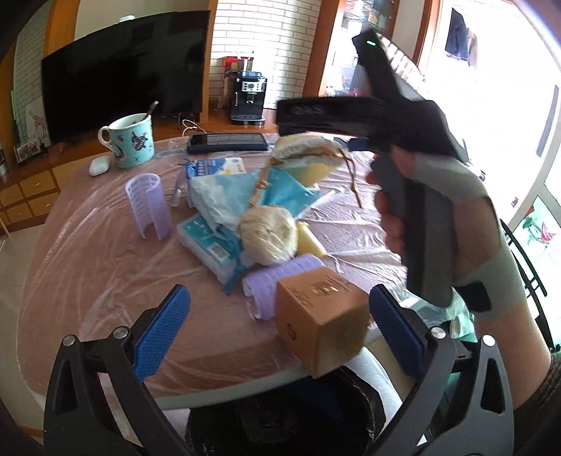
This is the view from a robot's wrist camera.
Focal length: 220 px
The spot at pixel (293, 168) sits 23.0 cm from the camera.
A straight line from the spot at pixel (208, 355) to the spot at pixel (100, 170) would be 37.0 cm long.
Relative to the camera, the spot at pixel (109, 132) sits at a depth of 26.1 cm.
Measured from the camera, the spot at pixel (196, 274) is 20.1 cm away.
